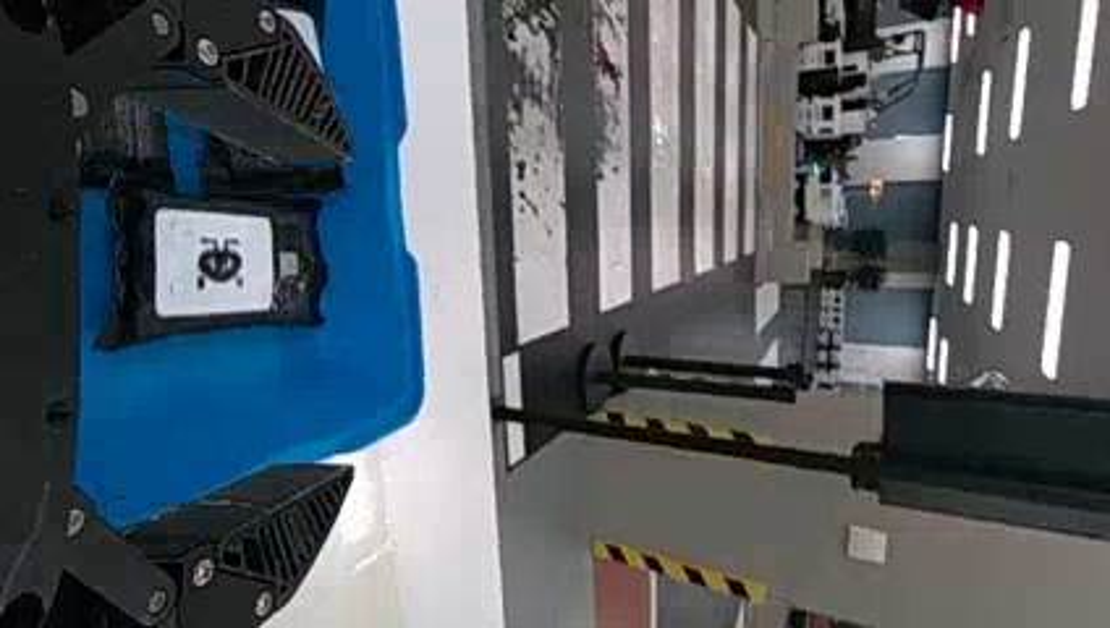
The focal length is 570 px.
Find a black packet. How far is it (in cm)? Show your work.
Pixel: (221, 268)
Edge pixels: (116, 267), (322, 282)
Span in pixels = sqrt((322 - 116)^2 + (282 - 267)^2) = 207 px
True span: about 12.2 cm
Distance from the camera = focal length * true span / span in pixels = 570 * 12.2 / 207 = 33.6 cm
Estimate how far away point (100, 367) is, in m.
0.302
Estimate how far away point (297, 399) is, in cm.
39.1
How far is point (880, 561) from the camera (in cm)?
212.0
